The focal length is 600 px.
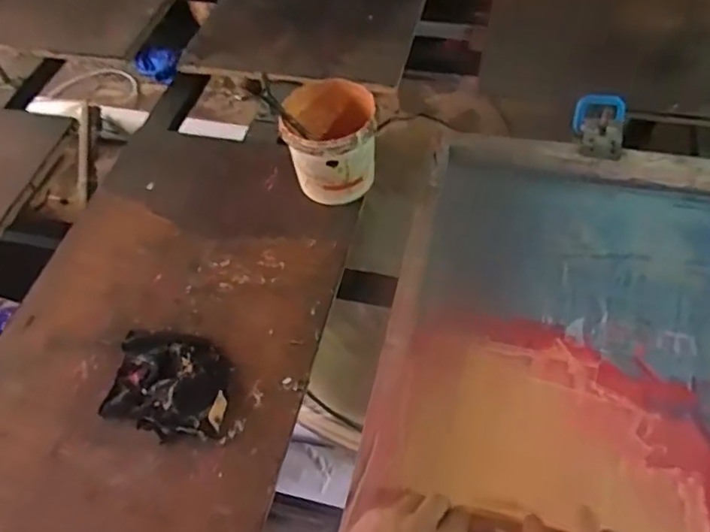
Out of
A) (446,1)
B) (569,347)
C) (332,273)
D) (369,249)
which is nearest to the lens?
(569,347)

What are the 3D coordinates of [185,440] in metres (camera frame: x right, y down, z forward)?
(-0.188, 0.194, 0.659)

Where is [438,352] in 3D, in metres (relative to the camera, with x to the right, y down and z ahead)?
(0.096, 0.099, 0.687)

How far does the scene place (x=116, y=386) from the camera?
27.41 inches

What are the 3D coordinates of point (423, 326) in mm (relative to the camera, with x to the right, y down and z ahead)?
(81, 71, 698)

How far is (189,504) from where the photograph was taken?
0.62m

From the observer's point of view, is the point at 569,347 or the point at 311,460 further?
the point at 311,460

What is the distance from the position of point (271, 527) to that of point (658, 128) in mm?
1385

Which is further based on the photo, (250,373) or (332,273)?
(332,273)

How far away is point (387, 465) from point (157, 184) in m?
0.56

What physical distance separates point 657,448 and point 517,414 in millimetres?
143

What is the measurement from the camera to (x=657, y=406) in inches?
25.38

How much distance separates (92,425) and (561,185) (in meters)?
0.70

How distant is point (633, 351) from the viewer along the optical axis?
26.97 inches

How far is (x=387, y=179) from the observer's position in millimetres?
1697

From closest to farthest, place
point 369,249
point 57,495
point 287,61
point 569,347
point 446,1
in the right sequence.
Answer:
point 57,495 < point 569,347 < point 287,61 < point 369,249 < point 446,1

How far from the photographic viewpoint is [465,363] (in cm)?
68.6

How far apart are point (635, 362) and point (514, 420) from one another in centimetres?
15.8

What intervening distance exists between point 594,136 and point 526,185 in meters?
0.12

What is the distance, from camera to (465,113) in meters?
2.53

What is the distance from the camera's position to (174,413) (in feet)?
2.15

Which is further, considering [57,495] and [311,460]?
[311,460]

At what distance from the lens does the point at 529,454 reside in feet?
2.08
